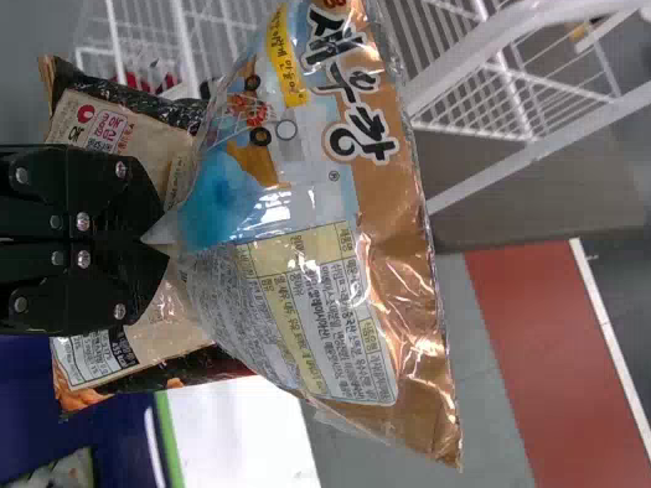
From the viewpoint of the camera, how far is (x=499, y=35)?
0.278m

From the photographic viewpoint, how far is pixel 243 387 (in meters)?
0.997

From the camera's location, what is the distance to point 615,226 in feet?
3.257

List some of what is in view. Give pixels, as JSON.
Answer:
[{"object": "snack bag", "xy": [303, 191]}]

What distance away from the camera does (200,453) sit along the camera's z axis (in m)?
0.894
